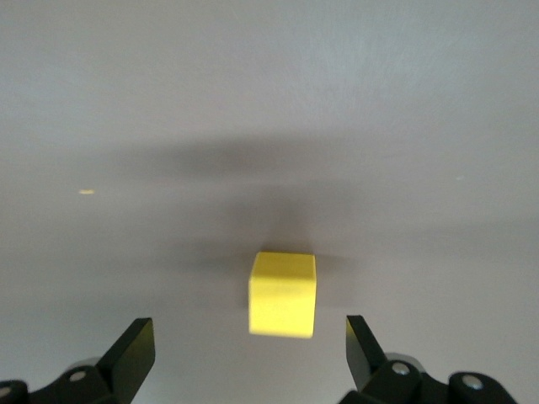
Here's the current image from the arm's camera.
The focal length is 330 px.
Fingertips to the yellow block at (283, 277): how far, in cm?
approx. 8 cm

